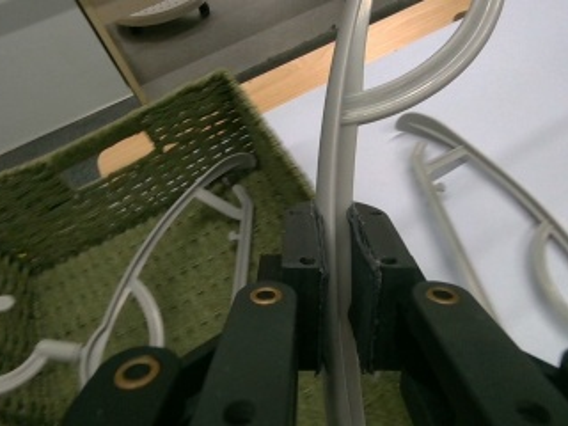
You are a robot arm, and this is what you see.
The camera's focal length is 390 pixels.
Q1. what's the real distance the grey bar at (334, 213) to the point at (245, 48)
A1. 1.662 m or so.

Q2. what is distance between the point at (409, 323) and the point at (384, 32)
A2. The distance is about 0.544 m.

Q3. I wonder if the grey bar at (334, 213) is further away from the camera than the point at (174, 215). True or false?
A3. False.

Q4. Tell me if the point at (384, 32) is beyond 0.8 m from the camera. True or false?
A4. False.

